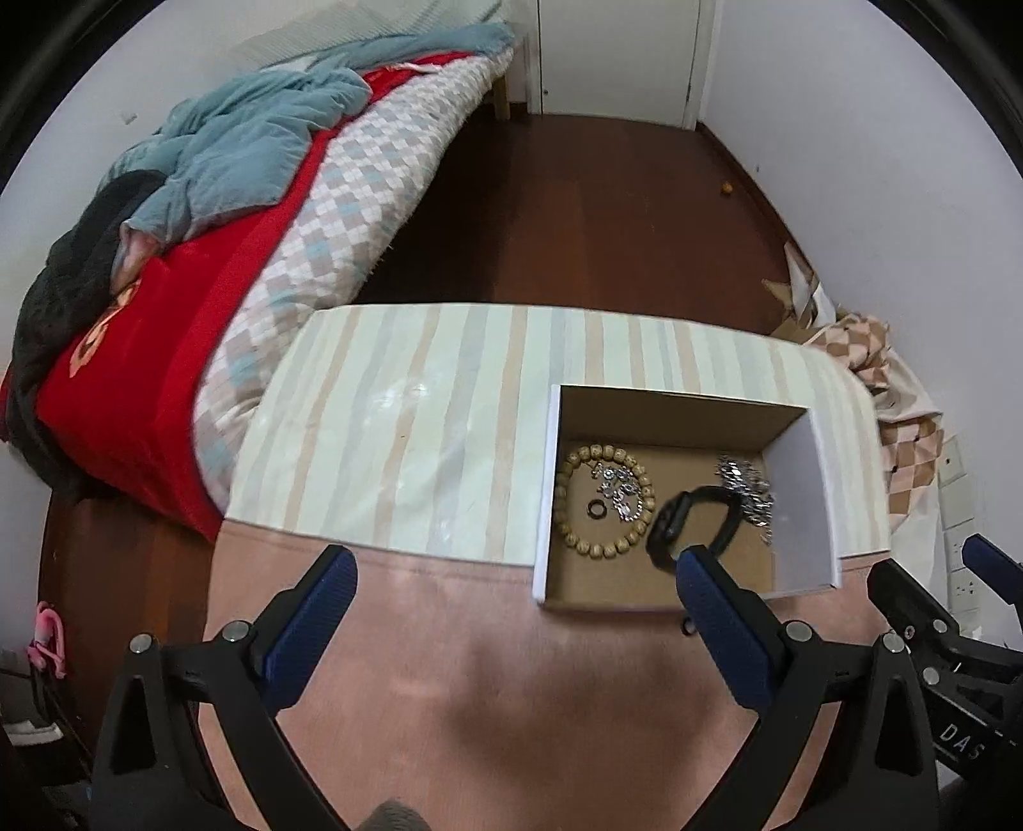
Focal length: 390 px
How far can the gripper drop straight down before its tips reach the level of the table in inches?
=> ~5.0 in
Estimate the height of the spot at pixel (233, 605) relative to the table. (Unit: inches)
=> ~0.0 in
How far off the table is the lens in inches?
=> ~10.3 in
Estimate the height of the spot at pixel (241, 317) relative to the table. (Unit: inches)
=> ~1.4 in
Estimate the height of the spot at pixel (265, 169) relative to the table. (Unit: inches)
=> ~3.7 in
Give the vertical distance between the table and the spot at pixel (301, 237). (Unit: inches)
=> ~0.9 in
